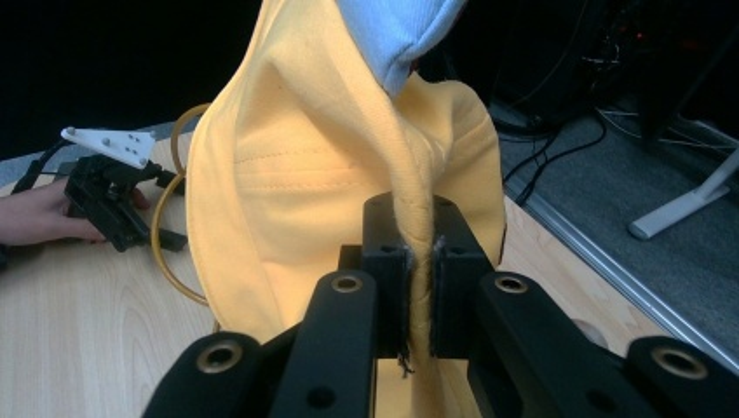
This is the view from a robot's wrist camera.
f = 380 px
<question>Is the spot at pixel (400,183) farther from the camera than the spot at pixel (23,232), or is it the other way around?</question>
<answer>spot at pixel (23,232)</answer>
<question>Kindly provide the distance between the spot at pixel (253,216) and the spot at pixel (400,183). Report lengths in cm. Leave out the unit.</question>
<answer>8.6</answer>
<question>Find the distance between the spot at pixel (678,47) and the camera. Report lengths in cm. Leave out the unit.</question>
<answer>136.6</answer>
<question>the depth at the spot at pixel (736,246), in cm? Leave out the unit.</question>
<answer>126.8</answer>
